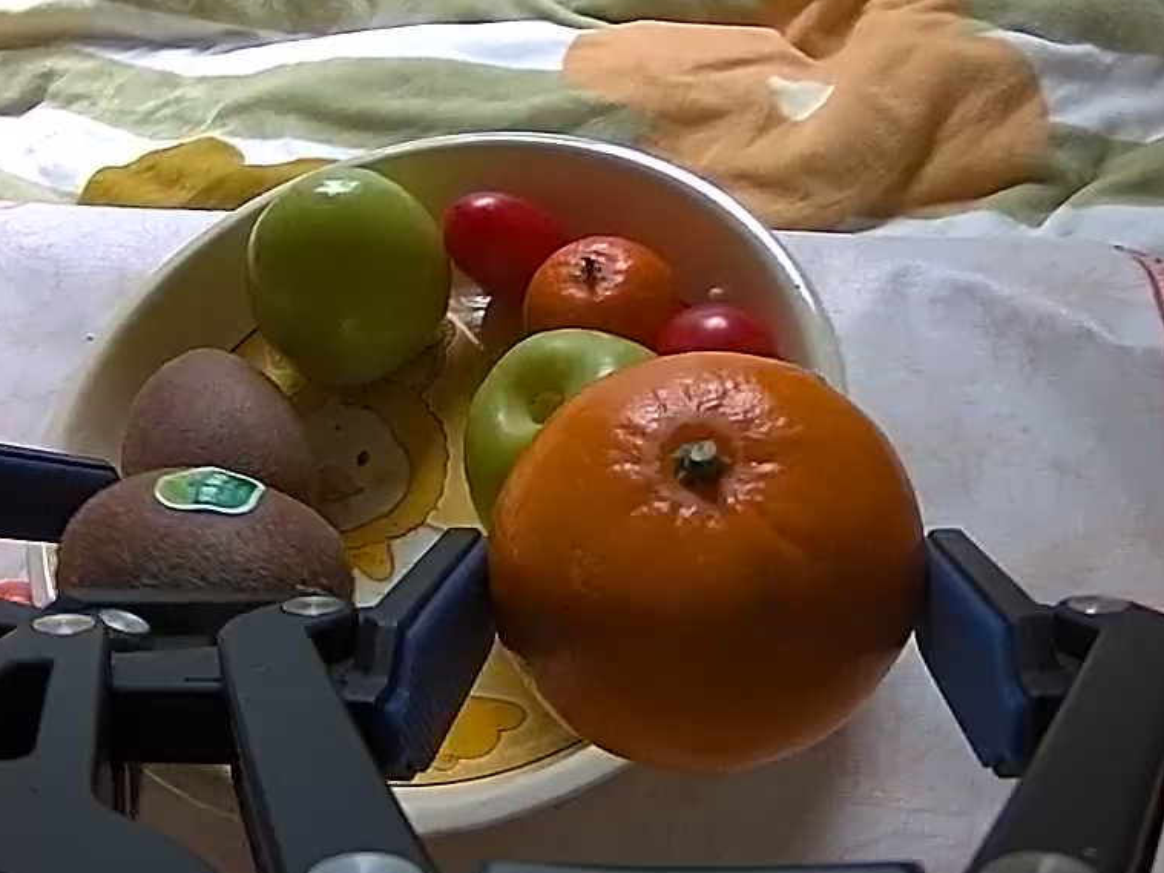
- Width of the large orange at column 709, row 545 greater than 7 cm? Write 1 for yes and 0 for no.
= 0
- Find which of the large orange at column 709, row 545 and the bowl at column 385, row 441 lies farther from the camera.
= bowl
